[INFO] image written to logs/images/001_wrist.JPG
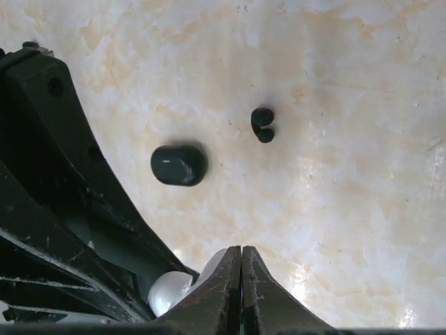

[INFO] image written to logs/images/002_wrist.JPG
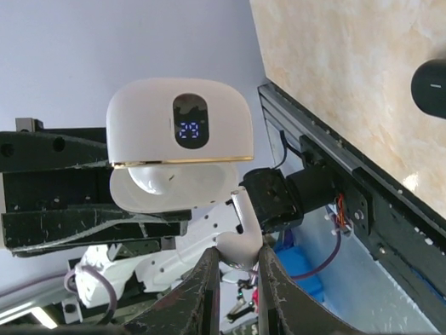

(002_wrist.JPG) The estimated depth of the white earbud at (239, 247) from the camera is 0.137 m.
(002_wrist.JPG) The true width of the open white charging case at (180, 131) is 0.051 m.
